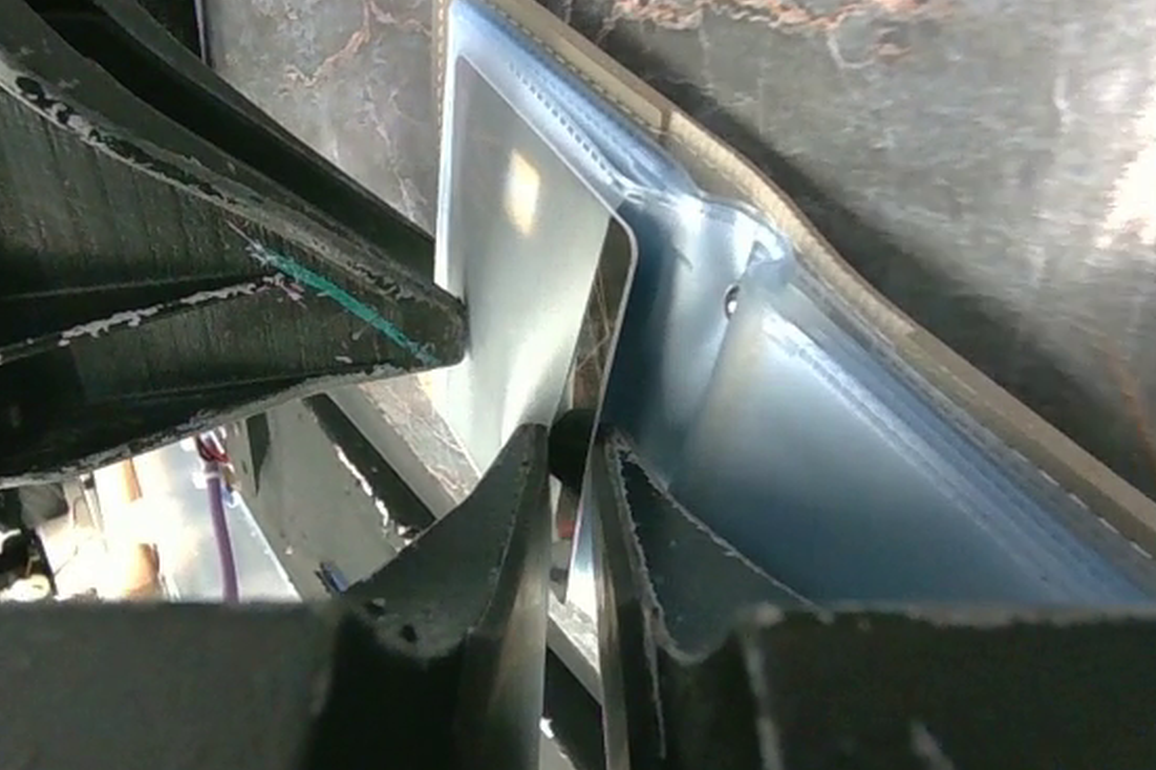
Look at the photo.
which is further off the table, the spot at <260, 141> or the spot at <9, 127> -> The spot at <9, 127>
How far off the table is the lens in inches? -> About 3.3 inches
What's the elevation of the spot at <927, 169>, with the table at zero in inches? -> About 0.0 inches
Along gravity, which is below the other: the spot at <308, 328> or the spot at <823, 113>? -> The spot at <823, 113>
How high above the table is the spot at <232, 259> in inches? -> About 1.9 inches
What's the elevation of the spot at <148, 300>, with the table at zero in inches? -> About 2.4 inches
